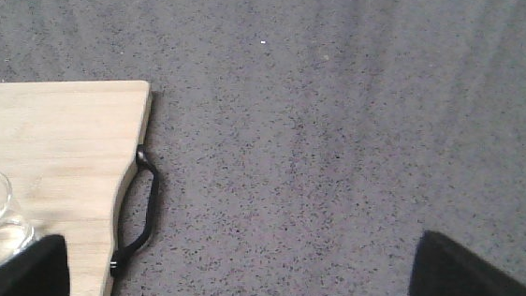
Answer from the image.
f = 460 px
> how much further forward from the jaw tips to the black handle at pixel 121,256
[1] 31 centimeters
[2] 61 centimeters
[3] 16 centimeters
3
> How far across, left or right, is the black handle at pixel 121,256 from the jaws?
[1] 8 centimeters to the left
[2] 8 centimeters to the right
1
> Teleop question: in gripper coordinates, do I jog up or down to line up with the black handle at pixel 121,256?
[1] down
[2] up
1
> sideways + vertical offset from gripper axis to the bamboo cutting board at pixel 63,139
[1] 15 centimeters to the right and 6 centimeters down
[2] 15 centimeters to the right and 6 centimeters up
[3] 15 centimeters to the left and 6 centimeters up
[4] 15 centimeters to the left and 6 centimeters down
4
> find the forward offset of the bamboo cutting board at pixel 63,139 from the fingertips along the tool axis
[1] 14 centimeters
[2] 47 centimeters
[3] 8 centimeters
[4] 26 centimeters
4
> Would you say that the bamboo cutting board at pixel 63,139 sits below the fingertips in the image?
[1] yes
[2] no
2
